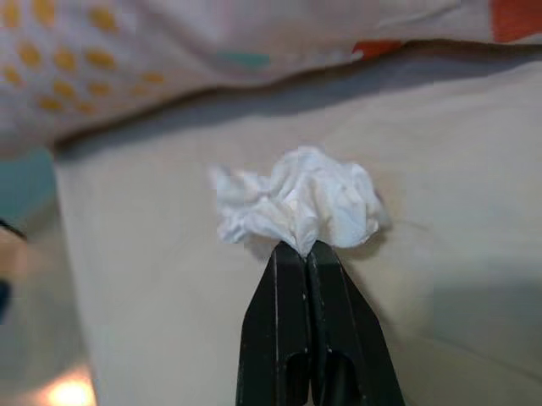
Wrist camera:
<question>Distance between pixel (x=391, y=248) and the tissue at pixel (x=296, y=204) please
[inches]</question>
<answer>Just about 1.8 inches.</answer>
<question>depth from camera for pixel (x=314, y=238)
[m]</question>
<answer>Maybe 0.101 metres.</answer>
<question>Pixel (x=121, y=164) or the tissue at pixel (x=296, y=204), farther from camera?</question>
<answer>Pixel (x=121, y=164) is farther.</answer>
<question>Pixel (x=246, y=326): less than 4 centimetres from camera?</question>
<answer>no</answer>
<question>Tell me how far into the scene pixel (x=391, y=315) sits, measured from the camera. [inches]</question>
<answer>Its depth is about 4.6 inches.</answer>
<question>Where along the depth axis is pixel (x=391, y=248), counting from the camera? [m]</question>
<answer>Its depth is about 0.130 metres.</answer>
